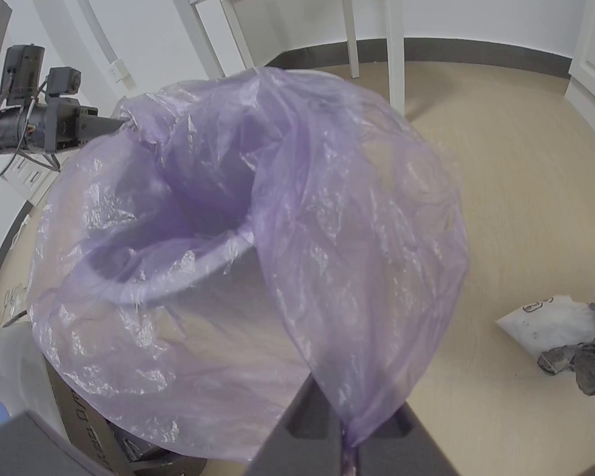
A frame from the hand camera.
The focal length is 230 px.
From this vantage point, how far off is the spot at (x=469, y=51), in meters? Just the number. 0.539
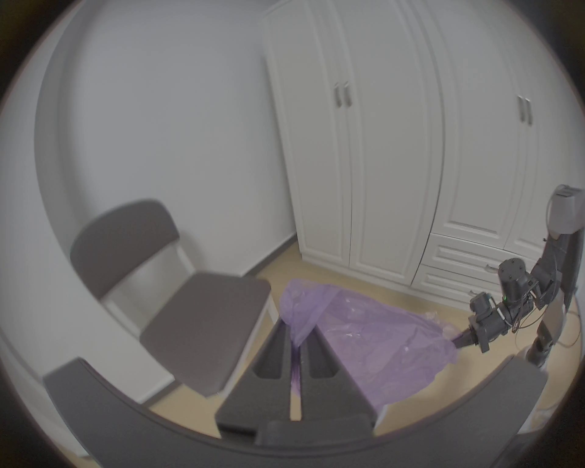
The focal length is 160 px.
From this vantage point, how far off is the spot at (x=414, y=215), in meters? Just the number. 0.607
